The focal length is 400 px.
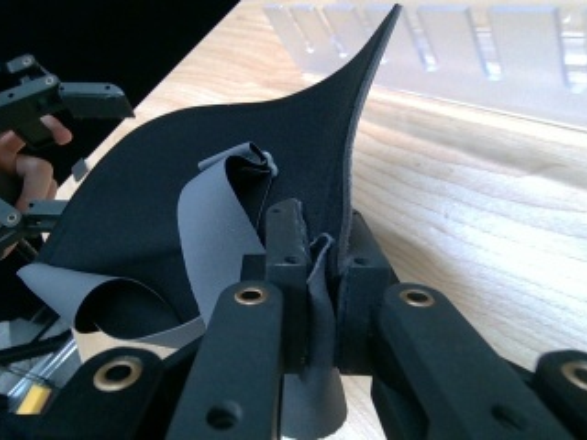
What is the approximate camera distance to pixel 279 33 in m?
0.33

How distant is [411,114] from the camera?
265 millimetres

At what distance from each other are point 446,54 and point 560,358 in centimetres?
19.6

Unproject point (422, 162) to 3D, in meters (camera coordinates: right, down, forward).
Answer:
(0.076, -0.034, 0.238)

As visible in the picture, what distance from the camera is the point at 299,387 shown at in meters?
0.09

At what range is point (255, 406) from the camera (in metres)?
0.05

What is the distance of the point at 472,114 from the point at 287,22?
0.16 m

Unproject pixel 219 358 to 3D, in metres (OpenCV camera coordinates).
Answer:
(-0.011, 0.021, 0.060)

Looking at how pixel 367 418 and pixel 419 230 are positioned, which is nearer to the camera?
pixel 367 418

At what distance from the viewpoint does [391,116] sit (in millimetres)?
273

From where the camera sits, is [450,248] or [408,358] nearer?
[408,358]

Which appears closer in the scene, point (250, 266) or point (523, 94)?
point (250, 266)

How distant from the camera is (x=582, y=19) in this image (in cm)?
15.7

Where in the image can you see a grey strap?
(215, 228)

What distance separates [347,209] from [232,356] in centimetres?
4.3

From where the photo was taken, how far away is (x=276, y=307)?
0.237 feet

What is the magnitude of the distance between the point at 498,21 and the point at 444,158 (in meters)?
0.07

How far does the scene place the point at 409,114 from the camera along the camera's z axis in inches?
10.46
